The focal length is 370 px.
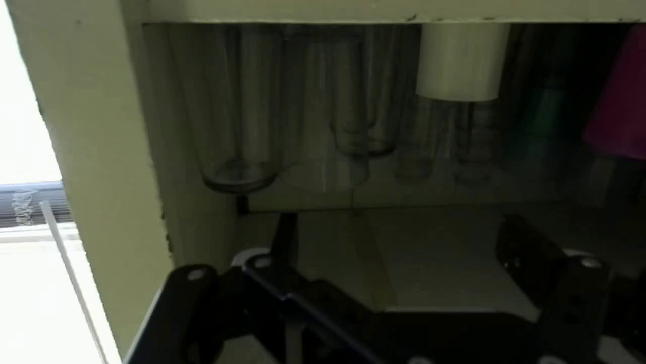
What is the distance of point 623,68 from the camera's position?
0.262m

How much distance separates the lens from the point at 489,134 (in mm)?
472

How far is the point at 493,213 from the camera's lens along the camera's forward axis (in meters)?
0.574

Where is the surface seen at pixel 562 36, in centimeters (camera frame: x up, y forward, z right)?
(17.7, 44.8, 28.6)

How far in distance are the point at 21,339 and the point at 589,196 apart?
88.5cm

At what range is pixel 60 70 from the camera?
0.162 metres

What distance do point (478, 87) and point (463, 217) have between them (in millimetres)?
356

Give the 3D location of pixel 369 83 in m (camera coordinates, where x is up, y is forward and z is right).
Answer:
(0.089, 0.327, 0.038)

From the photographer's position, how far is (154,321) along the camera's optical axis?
0.290 ft

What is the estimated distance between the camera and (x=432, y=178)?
22.08 inches

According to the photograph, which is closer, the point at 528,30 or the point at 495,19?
the point at 495,19

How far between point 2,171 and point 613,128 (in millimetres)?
716

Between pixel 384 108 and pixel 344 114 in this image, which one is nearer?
pixel 344 114

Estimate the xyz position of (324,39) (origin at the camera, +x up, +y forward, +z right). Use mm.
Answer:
(115, 296, -1)

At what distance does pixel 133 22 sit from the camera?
164 mm

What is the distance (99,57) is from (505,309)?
0.420 meters

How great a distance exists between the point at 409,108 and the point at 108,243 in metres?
0.322

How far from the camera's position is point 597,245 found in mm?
495

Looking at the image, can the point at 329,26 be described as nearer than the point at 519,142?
Yes

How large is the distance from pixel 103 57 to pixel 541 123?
0.487 meters

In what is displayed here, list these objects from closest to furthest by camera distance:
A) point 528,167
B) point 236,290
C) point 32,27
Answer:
point 236,290
point 32,27
point 528,167

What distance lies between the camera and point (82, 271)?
57.1 cm

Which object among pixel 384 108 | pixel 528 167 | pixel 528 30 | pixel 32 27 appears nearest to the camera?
pixel 32 27
